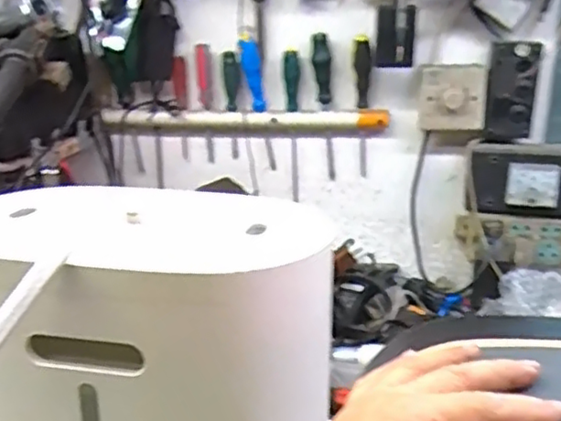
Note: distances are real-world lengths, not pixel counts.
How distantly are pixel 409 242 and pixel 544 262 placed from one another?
20.6cm

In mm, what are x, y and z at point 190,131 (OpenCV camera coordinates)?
(-141, -124, 1028)

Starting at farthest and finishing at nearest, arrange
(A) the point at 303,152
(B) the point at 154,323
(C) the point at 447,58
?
(A) the point at 303,152
(C) the point at 447,58
(B) the point at 154,323

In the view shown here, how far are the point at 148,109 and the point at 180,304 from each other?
0.596 metres

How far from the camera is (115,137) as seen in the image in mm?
1043

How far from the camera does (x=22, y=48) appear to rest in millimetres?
724

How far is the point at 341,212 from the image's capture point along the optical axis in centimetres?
102.4

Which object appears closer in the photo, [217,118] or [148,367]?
[148,367]

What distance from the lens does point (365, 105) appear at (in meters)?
0.971

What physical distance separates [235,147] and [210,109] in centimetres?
8.1

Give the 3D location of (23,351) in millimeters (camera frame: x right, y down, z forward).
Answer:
(-206, 113, 524)

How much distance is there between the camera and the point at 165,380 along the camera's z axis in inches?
20.33

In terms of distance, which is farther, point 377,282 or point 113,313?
point 377,282

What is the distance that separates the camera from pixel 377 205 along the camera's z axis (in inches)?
40.25

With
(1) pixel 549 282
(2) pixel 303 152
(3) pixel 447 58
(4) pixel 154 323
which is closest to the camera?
(4) pixel 154 323

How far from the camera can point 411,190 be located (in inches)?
39.17

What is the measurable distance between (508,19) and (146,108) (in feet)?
1.783

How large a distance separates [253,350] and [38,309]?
0.557 feet

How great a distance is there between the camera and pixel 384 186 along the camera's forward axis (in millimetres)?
1008

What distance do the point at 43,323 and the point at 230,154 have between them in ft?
1.865

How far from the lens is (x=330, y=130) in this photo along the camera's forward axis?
3.284 feet

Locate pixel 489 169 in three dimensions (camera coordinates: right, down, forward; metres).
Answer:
(0.291, -0.057, 0.904)
